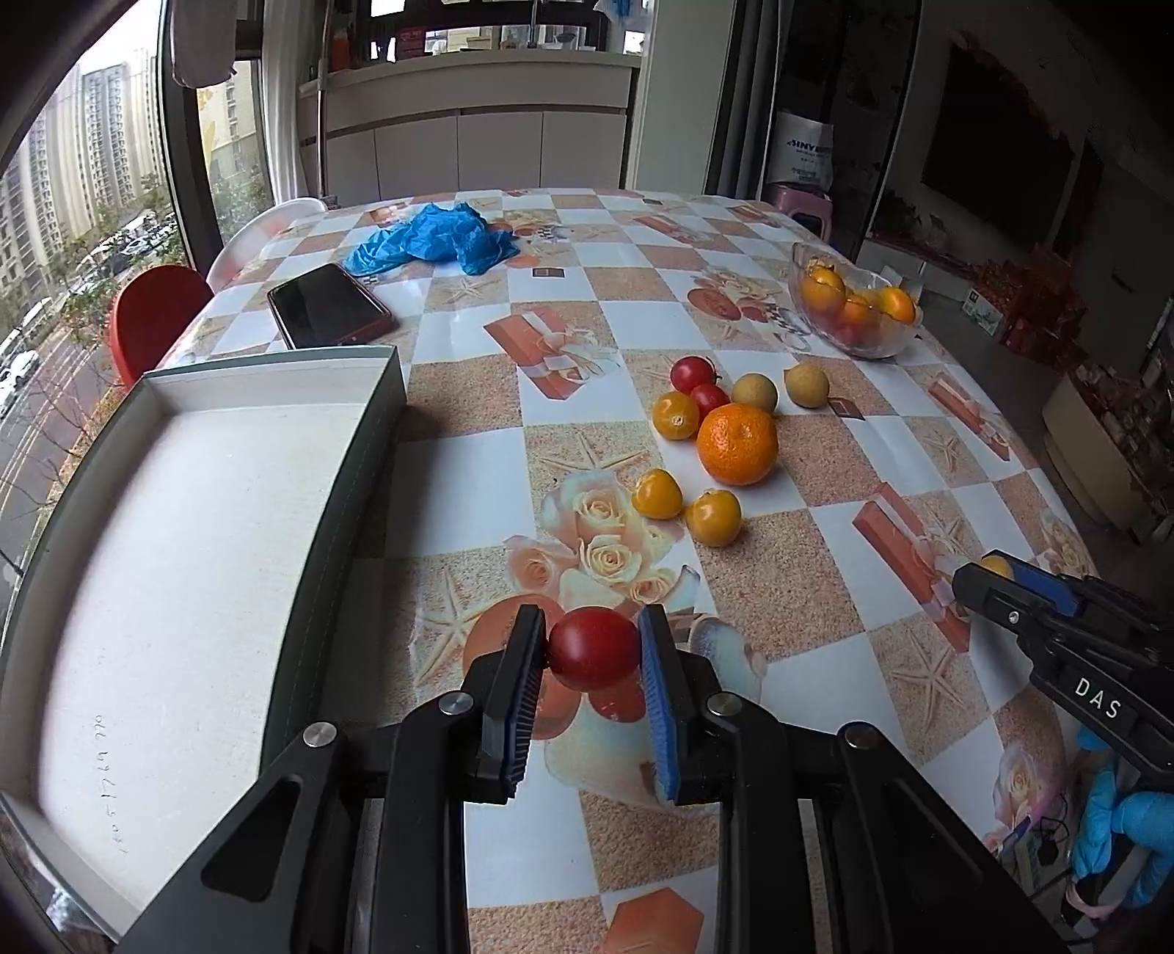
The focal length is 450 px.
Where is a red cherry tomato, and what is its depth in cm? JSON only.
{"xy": [593, 647], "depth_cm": 10.6}
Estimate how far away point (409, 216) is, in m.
0.440
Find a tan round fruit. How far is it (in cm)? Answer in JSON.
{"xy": [752, 389], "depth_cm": 22.3}
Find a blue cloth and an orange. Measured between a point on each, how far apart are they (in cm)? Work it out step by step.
Blue cloth: pixel (438, 233), depth ~ 33.0 cm
Orange: pixel (735, 439), depth ~ 18.9 cm
Difference in the image plane ~ 28.7 cm
Depth difference = 33.0 - 18.9 = 14.1 cm
Distance = sqrt(difference in the image plane**2 + depth difference**2) = sqrt(28.7**2 + 14.1**2) = 32.0 cm
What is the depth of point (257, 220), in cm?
82.6
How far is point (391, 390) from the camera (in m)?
0.191
